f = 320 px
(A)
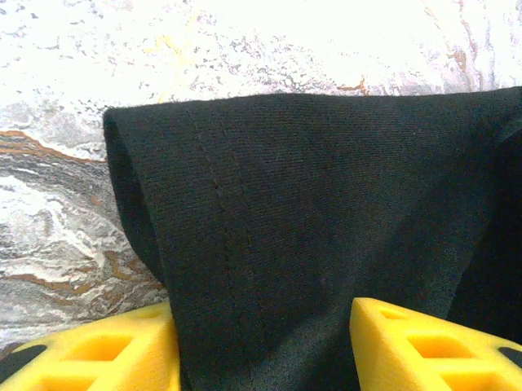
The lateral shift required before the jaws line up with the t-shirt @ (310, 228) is 0.5in to the right.
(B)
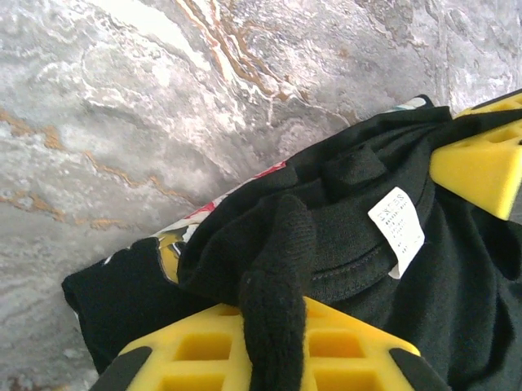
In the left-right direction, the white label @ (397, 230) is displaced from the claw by 1.8in to the right.
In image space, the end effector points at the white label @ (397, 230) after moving up.
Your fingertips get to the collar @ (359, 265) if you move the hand 1.1in to the right, 0.3in up and 0.6in forward.
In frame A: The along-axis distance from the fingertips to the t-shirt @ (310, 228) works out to 0.6in.
